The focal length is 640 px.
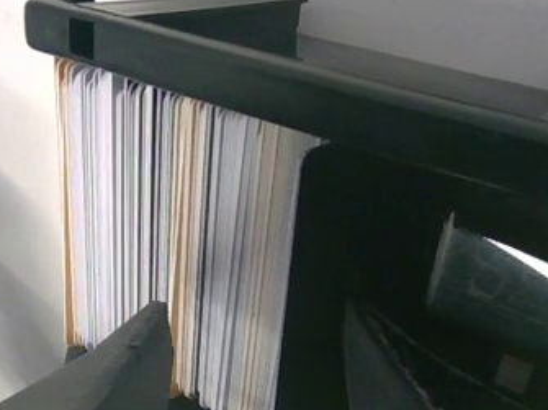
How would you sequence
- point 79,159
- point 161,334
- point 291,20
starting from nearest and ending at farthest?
point 161,334
point 79,159
point 291,20

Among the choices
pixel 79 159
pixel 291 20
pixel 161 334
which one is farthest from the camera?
pixel 291 20

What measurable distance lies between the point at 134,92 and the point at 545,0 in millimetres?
94

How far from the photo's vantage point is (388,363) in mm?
101

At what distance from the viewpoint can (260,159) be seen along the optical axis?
124mm

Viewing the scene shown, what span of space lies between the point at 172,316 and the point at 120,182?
1.30 inches

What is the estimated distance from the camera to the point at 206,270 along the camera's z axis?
0.466 ft

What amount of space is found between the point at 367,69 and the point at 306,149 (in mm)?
37

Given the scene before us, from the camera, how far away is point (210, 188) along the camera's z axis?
0.13 meters

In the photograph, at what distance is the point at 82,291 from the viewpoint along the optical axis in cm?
15.8

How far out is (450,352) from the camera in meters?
0.12

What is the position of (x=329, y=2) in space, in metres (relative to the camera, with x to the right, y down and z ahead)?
(0.015, -0.055, 0.176)

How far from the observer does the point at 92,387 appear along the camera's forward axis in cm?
8.9

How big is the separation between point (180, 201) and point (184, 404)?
0.06 metres

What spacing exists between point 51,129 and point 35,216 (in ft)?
0.15

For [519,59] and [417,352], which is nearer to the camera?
[417,352]

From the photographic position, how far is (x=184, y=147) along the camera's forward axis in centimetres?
13.2

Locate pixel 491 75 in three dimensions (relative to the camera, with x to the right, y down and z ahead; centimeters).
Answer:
(5.3, -3.1, 15.8)

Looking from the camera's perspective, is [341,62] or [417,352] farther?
[341,62]

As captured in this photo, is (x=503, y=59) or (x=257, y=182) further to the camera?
(x=503, y=59)

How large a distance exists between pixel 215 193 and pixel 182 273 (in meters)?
0.02

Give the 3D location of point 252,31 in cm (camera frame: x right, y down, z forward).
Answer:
(-0.5, -4.2, 15.7)

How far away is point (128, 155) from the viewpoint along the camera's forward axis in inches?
5.49
